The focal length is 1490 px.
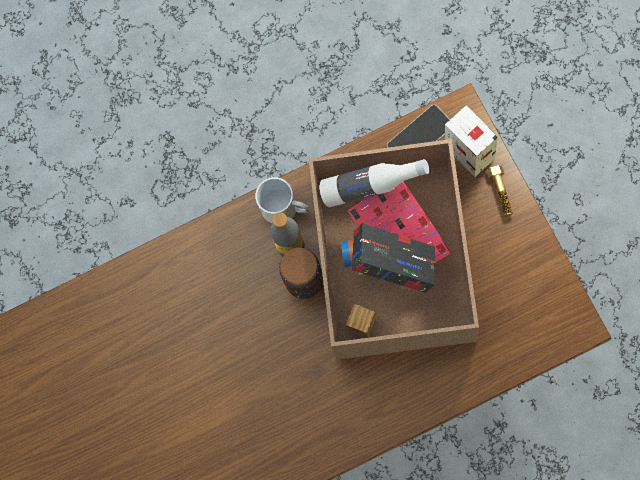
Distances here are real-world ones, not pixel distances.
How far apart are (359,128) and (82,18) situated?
2.755 feet

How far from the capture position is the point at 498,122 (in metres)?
3.966

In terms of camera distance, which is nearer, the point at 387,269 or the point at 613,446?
the point at 387,269

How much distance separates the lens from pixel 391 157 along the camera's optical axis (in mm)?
3140

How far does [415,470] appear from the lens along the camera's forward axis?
3.766 meters

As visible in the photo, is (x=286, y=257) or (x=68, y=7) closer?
(x=286, y=257)

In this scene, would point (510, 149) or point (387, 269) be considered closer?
point (387, 269)

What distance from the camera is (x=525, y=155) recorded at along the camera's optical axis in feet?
12.923

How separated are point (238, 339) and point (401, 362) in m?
0.353

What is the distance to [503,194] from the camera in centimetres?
320.5

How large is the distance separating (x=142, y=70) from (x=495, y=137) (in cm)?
132.9

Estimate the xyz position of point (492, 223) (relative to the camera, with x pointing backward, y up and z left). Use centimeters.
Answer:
(-321.5, 3.6, -37.3)

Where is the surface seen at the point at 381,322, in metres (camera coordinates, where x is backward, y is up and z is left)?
(-3.179, -0.176, -0.131)

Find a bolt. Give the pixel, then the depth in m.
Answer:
(500, 188), 3.206 m

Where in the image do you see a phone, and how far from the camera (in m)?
(422,128), 3.269 m

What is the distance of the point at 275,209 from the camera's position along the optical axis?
3256 mm

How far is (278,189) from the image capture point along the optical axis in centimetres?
326.0

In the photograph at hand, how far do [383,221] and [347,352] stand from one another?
284mm

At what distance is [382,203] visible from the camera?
10.196ft
